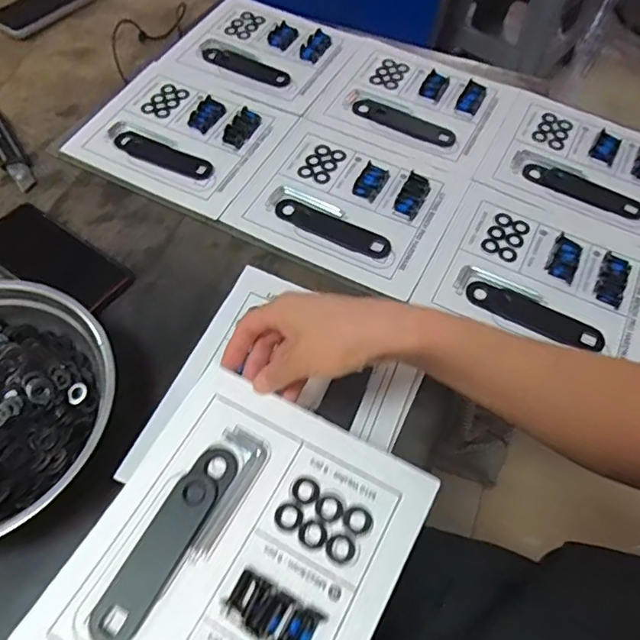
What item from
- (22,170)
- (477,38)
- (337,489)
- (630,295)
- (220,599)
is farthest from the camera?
(477,38)

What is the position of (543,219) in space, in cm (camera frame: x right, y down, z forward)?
(24.9, -11.2, 59.7)

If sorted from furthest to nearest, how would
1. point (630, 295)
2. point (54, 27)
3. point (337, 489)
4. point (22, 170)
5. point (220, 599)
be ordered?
point (54, 27) → point (22, 170) → point (630, 295) → point (337, 489) → point (220, 599)

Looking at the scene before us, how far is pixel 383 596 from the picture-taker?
0.337 meters

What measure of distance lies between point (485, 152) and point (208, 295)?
37.7 centimetres

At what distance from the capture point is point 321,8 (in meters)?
1.710

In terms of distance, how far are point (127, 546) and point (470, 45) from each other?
77.43 inches

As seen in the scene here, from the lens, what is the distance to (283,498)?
0.366 metres

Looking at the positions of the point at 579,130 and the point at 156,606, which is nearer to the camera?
the point at 156,606

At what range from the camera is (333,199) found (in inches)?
23.82

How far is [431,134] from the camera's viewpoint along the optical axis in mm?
661

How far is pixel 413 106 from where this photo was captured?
0.686 metres

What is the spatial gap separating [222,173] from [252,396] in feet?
1.051

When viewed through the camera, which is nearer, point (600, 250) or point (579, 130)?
point (600, 250)

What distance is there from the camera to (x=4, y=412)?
463mm

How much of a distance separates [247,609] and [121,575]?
0.085m

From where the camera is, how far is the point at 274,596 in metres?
0.333

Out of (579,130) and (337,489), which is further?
(579,130)

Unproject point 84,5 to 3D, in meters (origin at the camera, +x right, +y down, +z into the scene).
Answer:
(-0.350, -0.467, 0.796)

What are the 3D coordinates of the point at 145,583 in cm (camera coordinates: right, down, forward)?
(-11.0, 16.6, 33.7)

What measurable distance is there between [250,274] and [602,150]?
1.525 ft

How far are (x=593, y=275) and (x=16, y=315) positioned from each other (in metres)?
0.569

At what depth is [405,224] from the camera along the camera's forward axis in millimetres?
591
